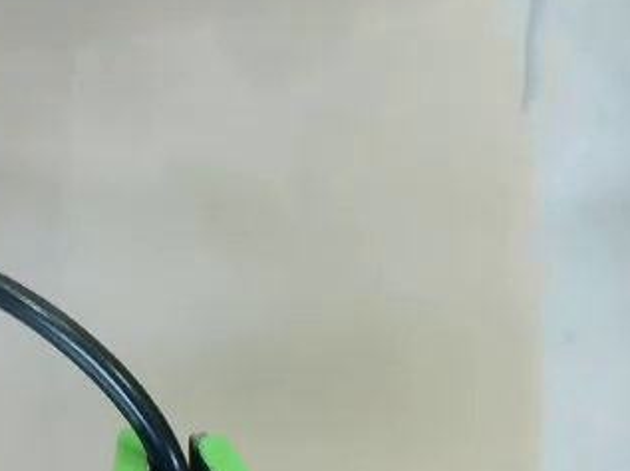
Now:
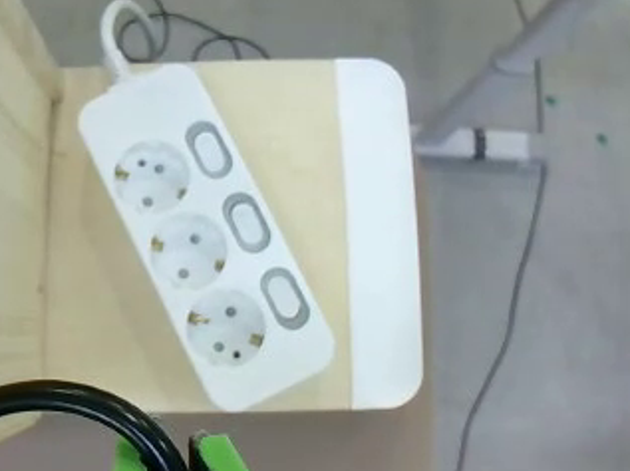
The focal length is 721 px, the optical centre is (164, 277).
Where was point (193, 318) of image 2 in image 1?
out of view
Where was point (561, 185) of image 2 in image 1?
out of view
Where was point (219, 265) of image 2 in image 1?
out of view
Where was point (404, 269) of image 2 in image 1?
out of view
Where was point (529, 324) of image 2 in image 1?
[546, 81]
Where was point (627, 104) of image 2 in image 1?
out of view
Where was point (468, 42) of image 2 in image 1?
out of view
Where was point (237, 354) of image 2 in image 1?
out of view
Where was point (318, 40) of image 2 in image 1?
out of view
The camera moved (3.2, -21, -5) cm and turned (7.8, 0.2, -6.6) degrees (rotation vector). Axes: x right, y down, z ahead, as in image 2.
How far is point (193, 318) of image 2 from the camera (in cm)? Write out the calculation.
Same point in image 1: out of view, so can't triangulate
Estimated depth ≈ 34.5 cm
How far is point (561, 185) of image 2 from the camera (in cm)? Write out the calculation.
Same point in image 1: out of view, so can't triangulate
Estimated depth ≈ 129.1 cm
